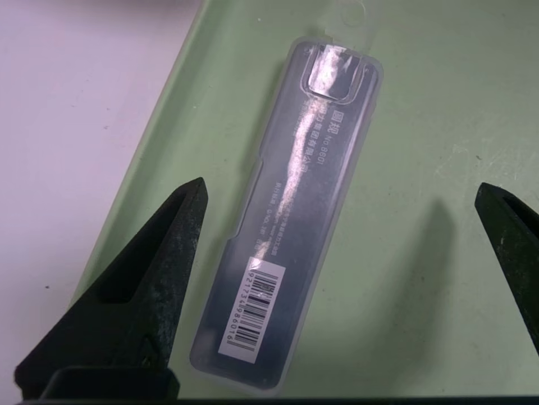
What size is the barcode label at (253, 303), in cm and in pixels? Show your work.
Physical size ≈ 3.4 cm
Endpoints: (236, 358), (267, 262)
Size in pixels = √((267 − 236)² + (358 − 262)²) = 101 px
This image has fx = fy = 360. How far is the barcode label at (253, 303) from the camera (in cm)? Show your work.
Distance from the camera = focal length × physical size / size in pixels = 360 × 3.4 / 101 = 12.1 cm
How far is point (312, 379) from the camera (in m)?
0.138
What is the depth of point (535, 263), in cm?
9.0
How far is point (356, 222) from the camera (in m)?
0.143
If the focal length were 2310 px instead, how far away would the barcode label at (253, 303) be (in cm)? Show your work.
Distance from the camera = focal length × physical size / size in pixels = 2310 × 3.4 / 101 = 77.8 cm
